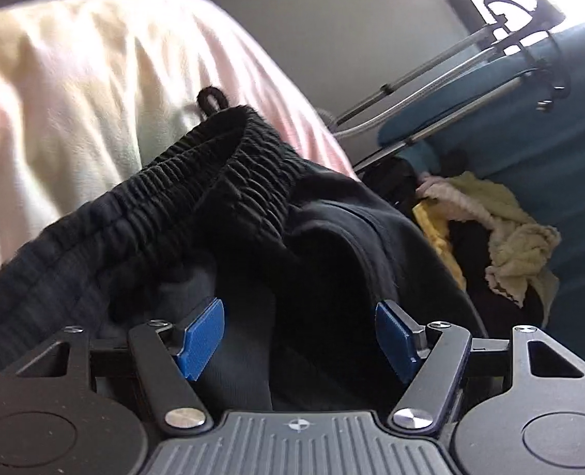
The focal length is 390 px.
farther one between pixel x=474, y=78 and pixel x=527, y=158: Pixel x=527, y=158.
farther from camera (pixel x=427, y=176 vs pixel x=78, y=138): Pixel x=427, y=176.
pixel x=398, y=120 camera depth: 118 cm.
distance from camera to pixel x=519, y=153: 125 cm.
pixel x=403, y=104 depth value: 99 cm.
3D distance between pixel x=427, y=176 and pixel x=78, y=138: 111 cm.
